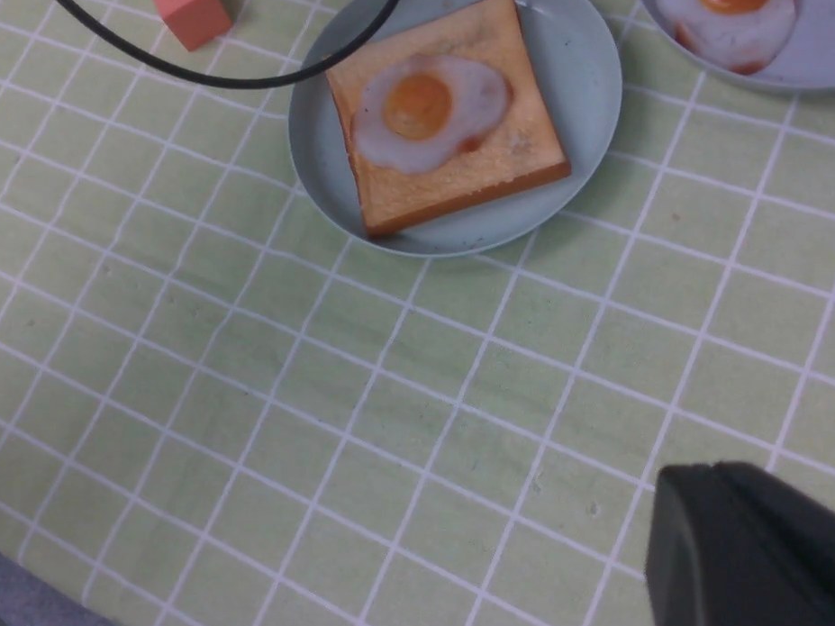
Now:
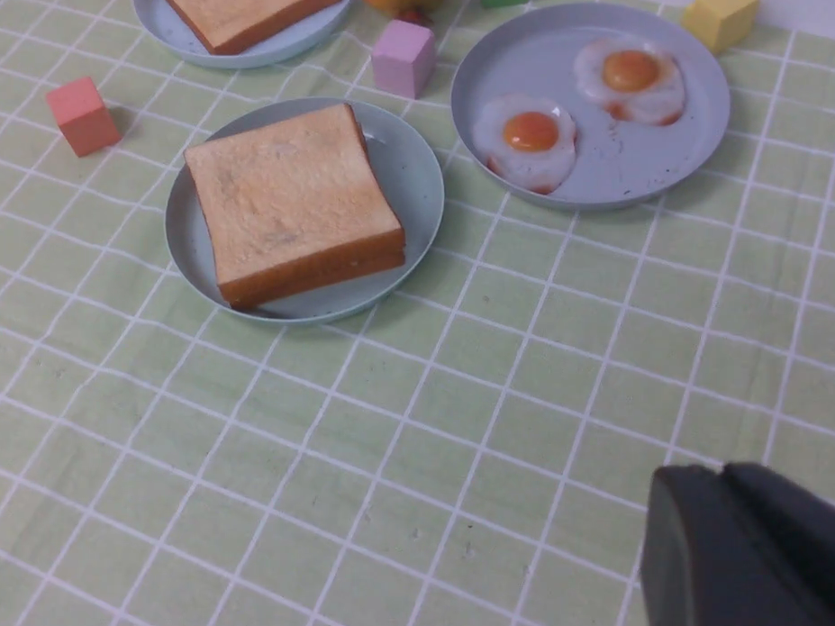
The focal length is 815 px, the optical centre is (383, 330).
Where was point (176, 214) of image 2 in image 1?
[300, 120]
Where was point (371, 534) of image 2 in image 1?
[542, 507]
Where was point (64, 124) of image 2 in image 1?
[170, 15]
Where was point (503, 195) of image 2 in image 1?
[697, 74]
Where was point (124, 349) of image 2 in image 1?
[258, 284]
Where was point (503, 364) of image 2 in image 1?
[697, 302]
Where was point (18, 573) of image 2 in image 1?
[174, 530]
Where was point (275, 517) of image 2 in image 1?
[432, 481]
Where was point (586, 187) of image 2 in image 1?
[812, 61]
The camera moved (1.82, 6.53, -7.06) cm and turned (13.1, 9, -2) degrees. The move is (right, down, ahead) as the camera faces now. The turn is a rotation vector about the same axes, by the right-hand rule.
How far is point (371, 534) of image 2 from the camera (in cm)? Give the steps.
Same point in image 1: (542, 507)
Lens distortion: small
Corrected for the turn = (542, 507) rotated by (-13.1, -9, 2) degrees = (409, 715)
Parallax in y = 715 - 534 = 181 px
Pixels from centre = 715 - 330 = 385 px
Depth = (focal length * move down - pixels from centre * move ahead) / parallax = (815 * 6.53 - 385 * (-7.06)) / 181 = (5321.95 - (-2718.1)) / 181 = 8040.05 / 181 = 44.4 cm
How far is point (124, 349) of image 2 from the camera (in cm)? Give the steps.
Same point in image 1: (258, 284)
Lens distortion: small
Corrected for the turn = (258, 284) rotated by (-13.1, -9, 2) degrees = (118, 467)
Parallax in y = 467 - 349 = 118 px
Pixels from centre = 467 - 330 = 137 px
Depth = (focal length * move down - pixels from centre * move ahead) / parallax = (815 * 6.53 - 137 * (-7.06)) / 118 = (5321.95 - (-967.22)) / 118 = 6289.17 / 118 = 53.3 cm
